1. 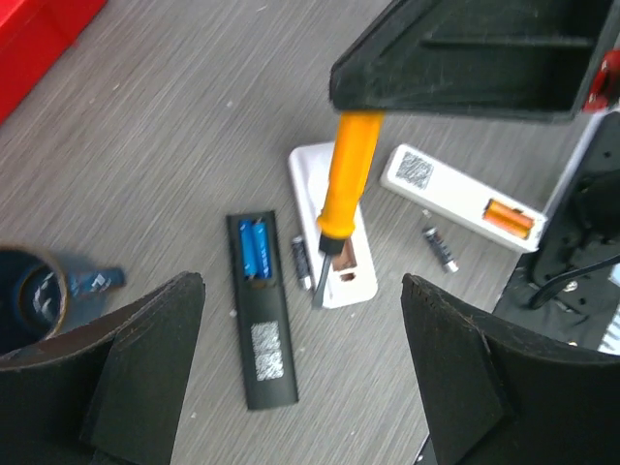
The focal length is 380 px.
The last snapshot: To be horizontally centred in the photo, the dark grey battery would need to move left.
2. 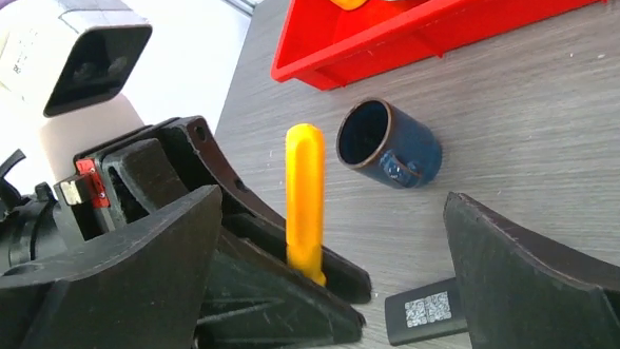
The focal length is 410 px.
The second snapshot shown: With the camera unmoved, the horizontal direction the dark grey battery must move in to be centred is left.
